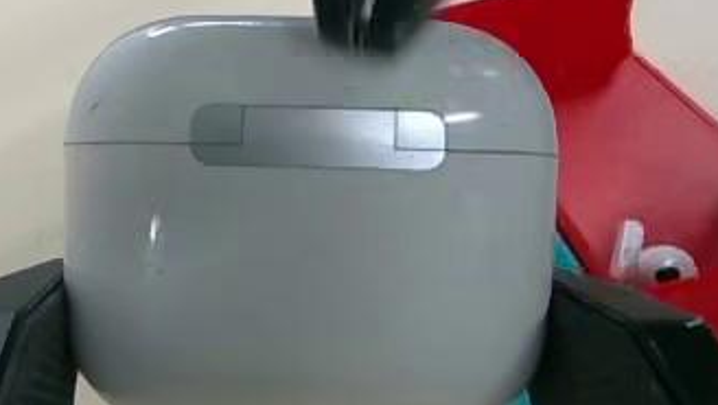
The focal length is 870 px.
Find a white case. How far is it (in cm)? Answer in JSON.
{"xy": [309, 228], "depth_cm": 8.7}
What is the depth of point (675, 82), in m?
0.305
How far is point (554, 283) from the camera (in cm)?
9.5
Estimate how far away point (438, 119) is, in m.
0.087
